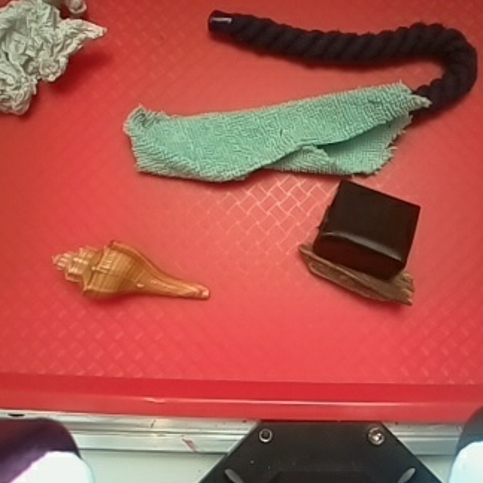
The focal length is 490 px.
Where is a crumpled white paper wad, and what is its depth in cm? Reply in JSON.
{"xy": [24, 35], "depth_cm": 28.0}
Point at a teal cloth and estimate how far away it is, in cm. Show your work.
Position in the image: (269, 140)
Edges: (134, 152), (405, 126)
Apparent size = √((405 - 134)² + (152 - 126)²) = 272 px
Physical size ≈ 15.7 cm
Depth = focal length × physical size / apparent size = 490 × 15.7 / 272 = 28.3 cm
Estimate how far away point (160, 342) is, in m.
0.288
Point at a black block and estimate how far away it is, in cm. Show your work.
Position in the image: (367, 230)
Edges: (323, 216), (410, 248)
Apparent size = √((410 - 323)² + (248 - 216)²) = 93 px
Physical size ≈ 4.8 cm
Depth = focal length × physical size / apparent size = 490 × 4.8 / 93 = 25.3 cm
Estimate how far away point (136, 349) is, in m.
0.288
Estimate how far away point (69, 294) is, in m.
0.291
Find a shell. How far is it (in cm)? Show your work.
Position in the image: (121, 272)
Edges: (131, 248), (131, 295)
Apparent size = 295 - 248 = 47 px
Physical size ≈ 2.7 cm
Depth = focal length × physical size / apparent size = 490 × 2.7 / 47 = 28.1 cm
